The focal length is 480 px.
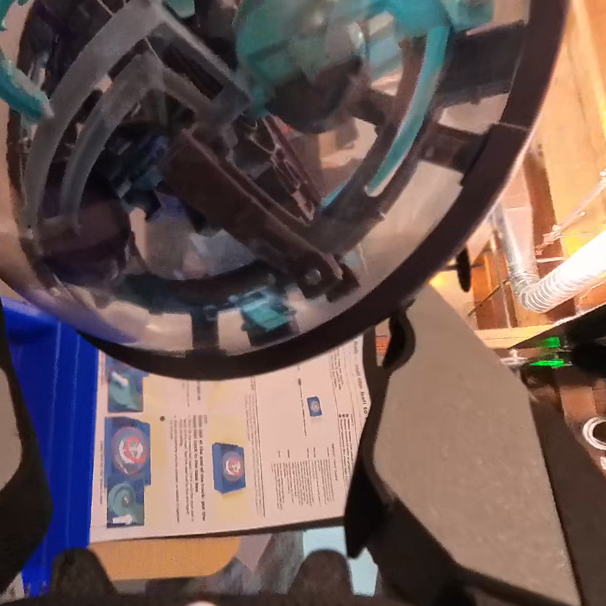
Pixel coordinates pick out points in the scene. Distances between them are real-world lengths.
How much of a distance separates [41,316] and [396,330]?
502 millimetres

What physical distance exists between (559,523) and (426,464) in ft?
0.056

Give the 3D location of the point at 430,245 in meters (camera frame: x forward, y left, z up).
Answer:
(0.098, -0.022, 0.011)

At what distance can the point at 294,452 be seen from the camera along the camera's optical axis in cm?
64.7

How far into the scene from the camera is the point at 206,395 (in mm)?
601

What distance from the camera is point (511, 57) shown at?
0.090m

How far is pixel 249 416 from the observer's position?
24.48 inches

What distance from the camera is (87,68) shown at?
0.076 metres

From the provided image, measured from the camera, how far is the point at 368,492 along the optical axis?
75mm

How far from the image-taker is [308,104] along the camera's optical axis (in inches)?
3.36

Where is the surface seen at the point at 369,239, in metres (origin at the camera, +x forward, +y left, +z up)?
(0.097, -0.011, 0.012)

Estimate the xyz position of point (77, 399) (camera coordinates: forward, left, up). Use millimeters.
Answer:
(509, 262, -111)

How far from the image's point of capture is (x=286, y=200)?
0.090m

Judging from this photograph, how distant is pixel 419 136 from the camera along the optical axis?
9.2 centimetres
